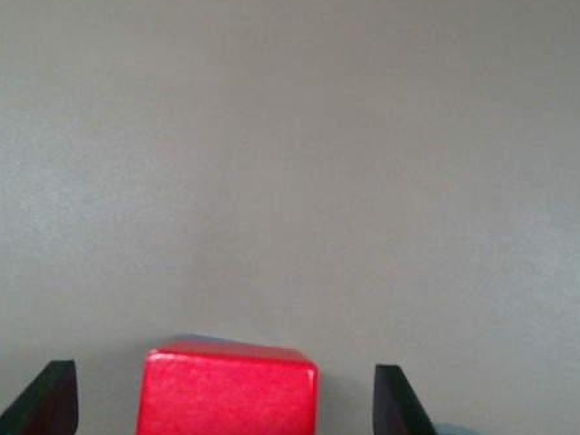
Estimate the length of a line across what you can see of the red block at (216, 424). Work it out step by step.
Physical span ≈ 5.8 cm
Edge pixels: (138, 420), (313, 431)
Apparent span = √((313 − 138)² + (431 − 420)²) = 175 px
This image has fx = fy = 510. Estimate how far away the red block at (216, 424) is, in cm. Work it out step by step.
Distance from the camera = focal length × physical span / apparent span = 510 × 5.8 / 175 = 16.9 cm
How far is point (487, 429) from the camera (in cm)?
23.1
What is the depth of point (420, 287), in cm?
24.5
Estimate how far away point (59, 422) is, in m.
0.137
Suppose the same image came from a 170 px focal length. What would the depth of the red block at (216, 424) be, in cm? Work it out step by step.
Distance from the camera = focal length × physical span / apparent span = 170 × 5.8 / 175 = 5.6 cm
